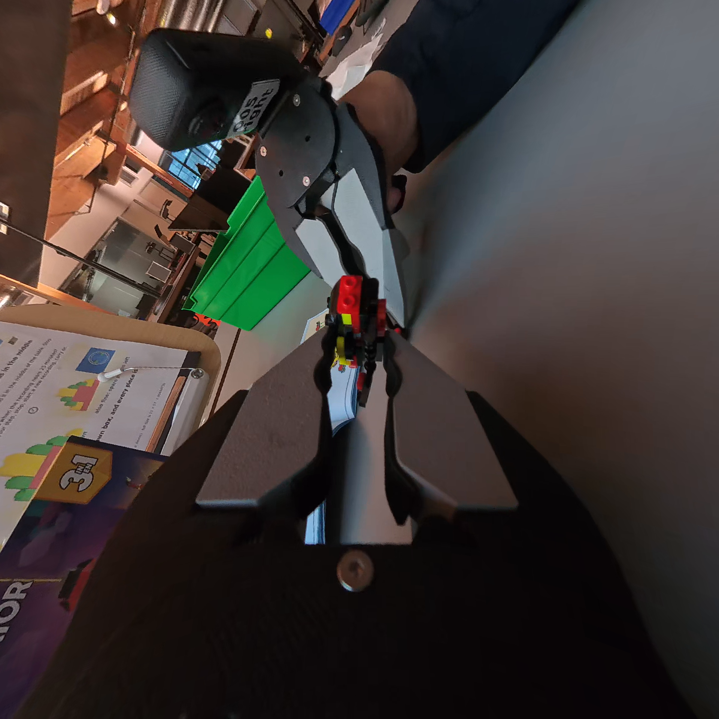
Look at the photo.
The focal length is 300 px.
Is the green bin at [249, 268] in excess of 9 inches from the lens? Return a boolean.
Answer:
True
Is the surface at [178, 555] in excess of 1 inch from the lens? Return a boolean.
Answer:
True
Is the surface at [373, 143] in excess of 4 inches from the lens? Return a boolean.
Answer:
True
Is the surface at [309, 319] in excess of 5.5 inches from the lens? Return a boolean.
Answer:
True
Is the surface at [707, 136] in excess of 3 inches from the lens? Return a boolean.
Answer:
True
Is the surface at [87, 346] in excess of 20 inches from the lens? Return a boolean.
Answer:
False
